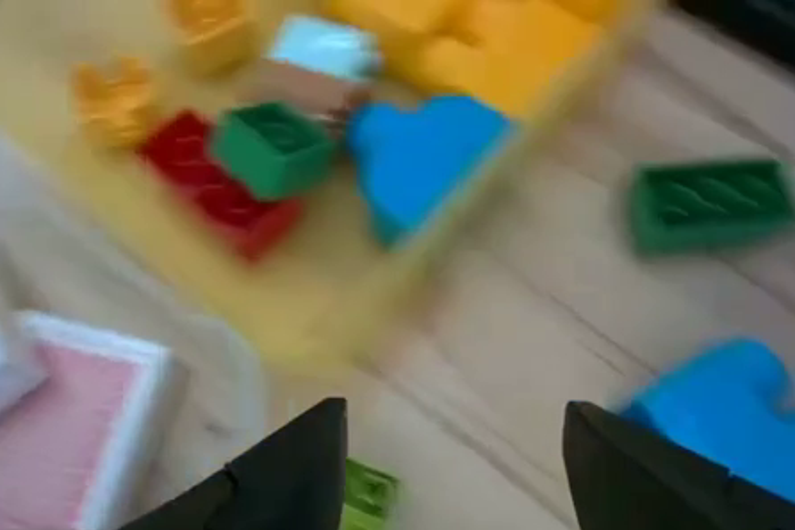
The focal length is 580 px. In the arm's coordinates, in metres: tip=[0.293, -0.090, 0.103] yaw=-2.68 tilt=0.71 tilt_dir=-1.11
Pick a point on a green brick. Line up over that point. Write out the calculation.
Green brick: pixel (273, 149)
Going straight down, the gripper lands at: (432, 480)
Error right in the picture ≈ -0.059 m
Error up in the picture ≈ 0.114 m
Picture right, in the arm's axes = (cos(yaw), sin(yaw)) = (cos(-2.68), sin(-2.68)) = (-0.895, -0.445)
Picture up, in the arm's axes = (-sin(yaw), cos(yaw)) = (0.445, -0.895)
Move = error right × picture right + error up × picture up = -0.059 × (-0.895, -0.445) + 0.114 × (0.445, -0.895) = (0.104, -0.076) m
Target = tip + move = (0.293, -0.090) + (0.104, -0.076) = (0.397, -0.166) m
Length of the move = √(0.104² + (-0.076)²) = 0.129 m
Lined up before moving (within 0.02 m)? 0.129 ≥ 0.02, so no
